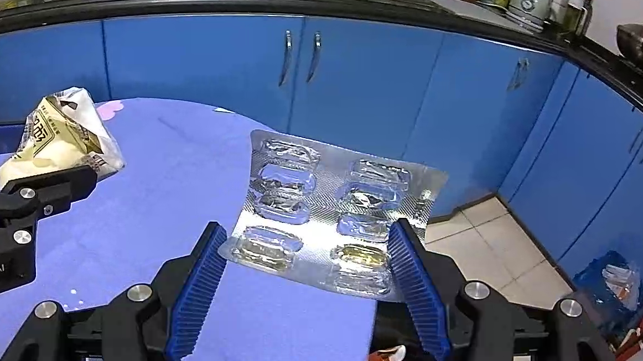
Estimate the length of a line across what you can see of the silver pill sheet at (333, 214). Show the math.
True size ≈ 5.1 cm
Edge pixels: (316, 287), (349, 150)
Size in the image = √((349 - 316)² + (287 - 150)²) = 141 px
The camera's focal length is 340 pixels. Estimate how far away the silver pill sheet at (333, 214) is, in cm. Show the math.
Depth = focal length · true size / size in the image = 340 · 5.1 / 141 = 12.3 cm
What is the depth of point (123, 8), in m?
0.48
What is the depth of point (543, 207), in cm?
116.0
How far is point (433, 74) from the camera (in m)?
0.82
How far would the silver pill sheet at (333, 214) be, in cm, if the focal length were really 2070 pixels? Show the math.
Depth = focal length · true size / size in the image = 2070 · 5.1 / 141 = 74.9 cm
